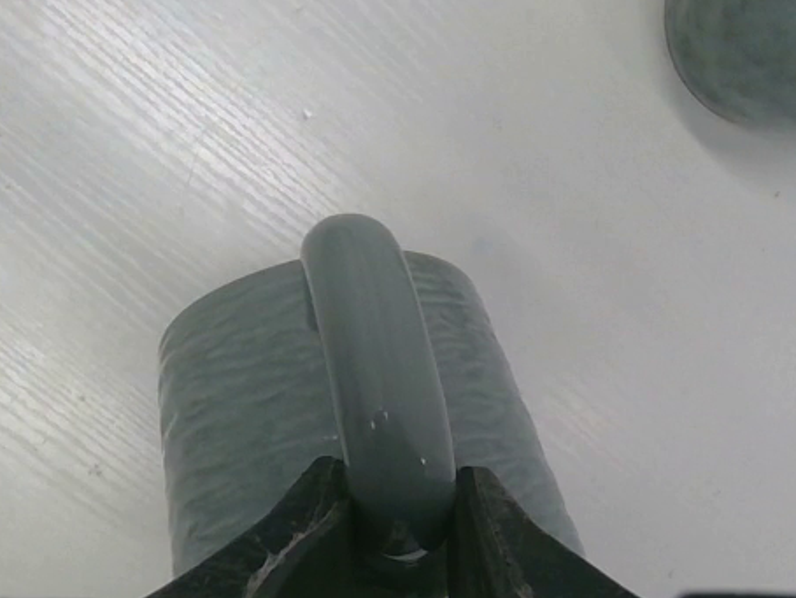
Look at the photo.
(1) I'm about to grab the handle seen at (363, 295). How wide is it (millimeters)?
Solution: 17 mm
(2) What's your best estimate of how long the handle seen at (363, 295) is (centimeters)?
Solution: 6.2 cm
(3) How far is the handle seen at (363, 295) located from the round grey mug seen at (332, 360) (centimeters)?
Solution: 1.2 cm
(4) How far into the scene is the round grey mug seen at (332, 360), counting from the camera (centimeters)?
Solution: 12.6 cm
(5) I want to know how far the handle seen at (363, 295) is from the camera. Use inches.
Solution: 5.1 in
